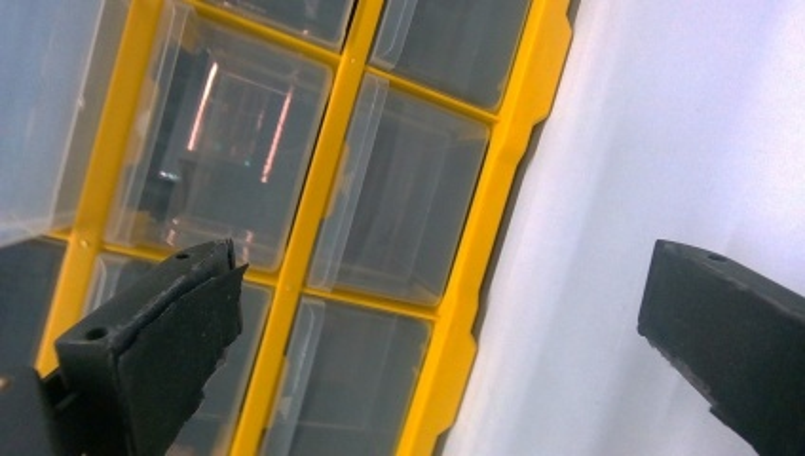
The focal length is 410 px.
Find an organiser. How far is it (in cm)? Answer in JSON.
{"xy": [355, 346], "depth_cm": 23.9}
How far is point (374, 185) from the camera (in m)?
0.229
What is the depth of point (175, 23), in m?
0.189
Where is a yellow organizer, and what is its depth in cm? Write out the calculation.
Location: (314, 130)
Edges: (97, 138), (489, 258)
Apparent size = sqrt((489 - 97)^2 + (258 - 138)^2) = 410 px
Real size ≈ 20.7 cm
Depth = focal length * real size / apparent size = 410 * 20.7 / 410 = 20.7 cm
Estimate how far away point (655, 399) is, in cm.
13.7
